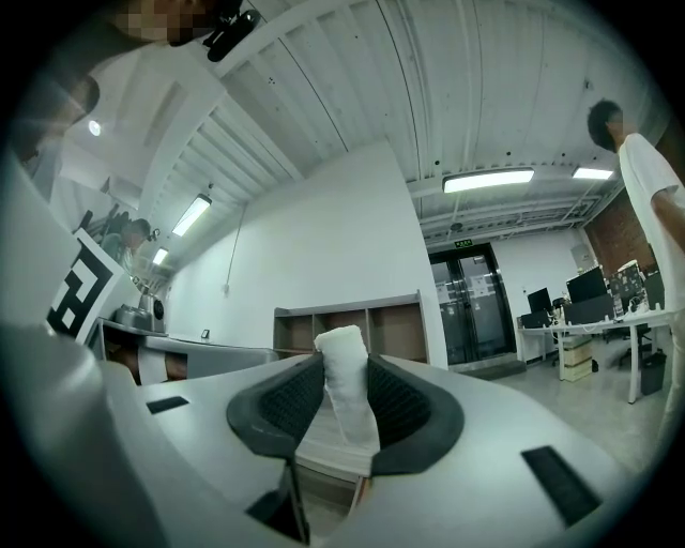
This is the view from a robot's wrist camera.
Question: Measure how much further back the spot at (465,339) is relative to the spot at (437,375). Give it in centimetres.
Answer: About 271.1 cm

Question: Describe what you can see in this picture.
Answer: A gripper with dark textured jaws holds a white, soft-looking item in front of a wooden shelf unit, in a white-walled office with people, desks and monitors around.

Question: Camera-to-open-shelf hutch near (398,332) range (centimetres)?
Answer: About 79.2 cm

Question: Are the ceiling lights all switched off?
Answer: No, several ceiling lights are on.

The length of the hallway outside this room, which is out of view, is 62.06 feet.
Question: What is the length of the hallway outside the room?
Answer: 62.06 feet

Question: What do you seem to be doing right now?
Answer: I seem to be moving a white, soft-looking item with my gripper.

